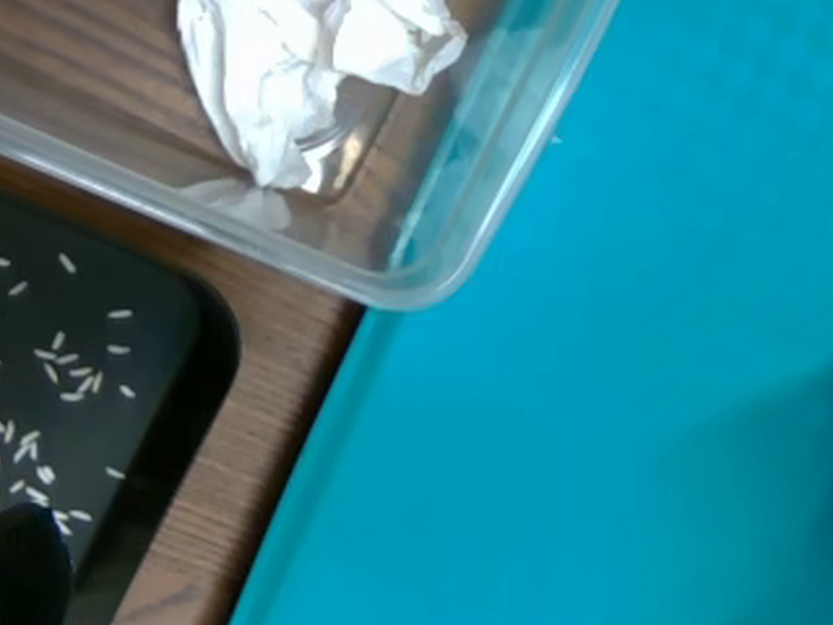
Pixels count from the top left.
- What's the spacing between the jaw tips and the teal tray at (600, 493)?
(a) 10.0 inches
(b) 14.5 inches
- a
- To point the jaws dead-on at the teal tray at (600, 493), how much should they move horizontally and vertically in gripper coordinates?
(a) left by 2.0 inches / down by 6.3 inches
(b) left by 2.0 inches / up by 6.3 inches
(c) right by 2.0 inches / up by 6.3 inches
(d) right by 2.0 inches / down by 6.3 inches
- d
